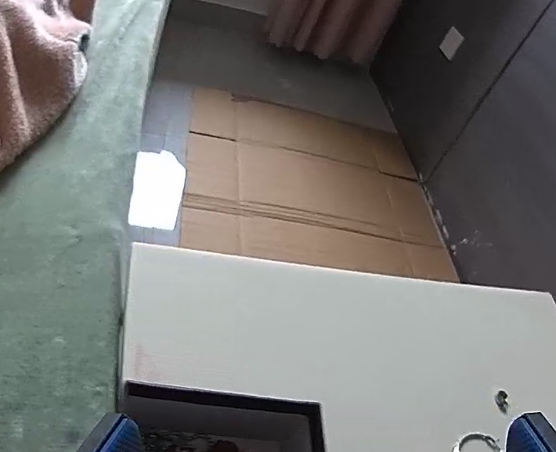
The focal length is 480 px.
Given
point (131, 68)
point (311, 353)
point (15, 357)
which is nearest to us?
point (15, 357)

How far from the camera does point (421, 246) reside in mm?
1191

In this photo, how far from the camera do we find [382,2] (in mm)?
1548

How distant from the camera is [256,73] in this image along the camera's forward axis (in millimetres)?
1536

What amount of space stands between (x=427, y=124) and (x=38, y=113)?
4.054 feet

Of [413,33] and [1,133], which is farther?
[413,33]

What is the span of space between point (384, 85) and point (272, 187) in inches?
31.57

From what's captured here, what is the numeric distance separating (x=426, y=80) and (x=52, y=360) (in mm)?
1433

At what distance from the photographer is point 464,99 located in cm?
123.7

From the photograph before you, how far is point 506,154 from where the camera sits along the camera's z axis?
3.459 ft

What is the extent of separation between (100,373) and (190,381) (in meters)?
0.057

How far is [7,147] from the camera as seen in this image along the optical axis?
34.4 centimetres

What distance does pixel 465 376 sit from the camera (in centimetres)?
36.3

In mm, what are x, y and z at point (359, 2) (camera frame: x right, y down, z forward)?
(270, -794, 1557)

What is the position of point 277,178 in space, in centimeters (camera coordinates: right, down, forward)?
(-0.2, -11.6, 119.0)

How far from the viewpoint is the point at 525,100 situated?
3.327 ft

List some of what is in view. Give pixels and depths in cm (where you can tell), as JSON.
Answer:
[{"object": "small ring", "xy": [500, 402]}, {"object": "white table", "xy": [395, 333], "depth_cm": 37.2}]

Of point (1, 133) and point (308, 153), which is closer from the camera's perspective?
point (1, 133)
